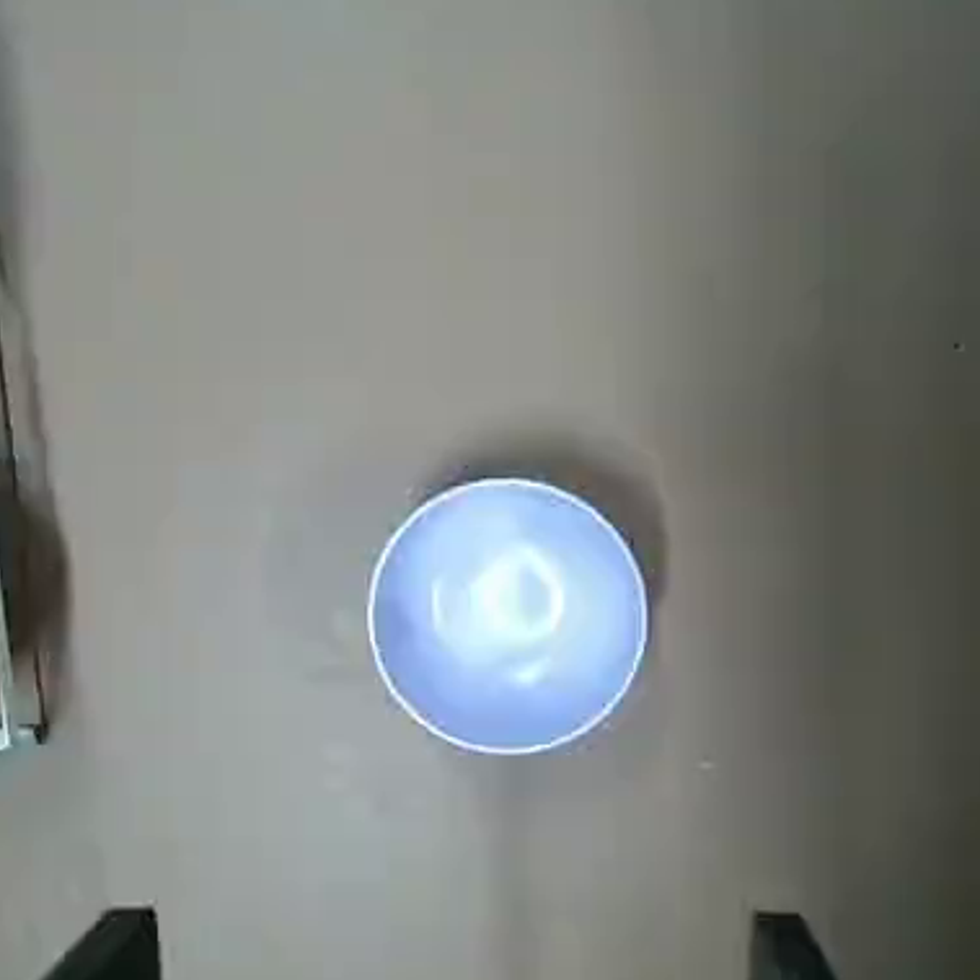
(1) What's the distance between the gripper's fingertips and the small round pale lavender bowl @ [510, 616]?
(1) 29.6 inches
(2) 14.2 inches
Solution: (2)
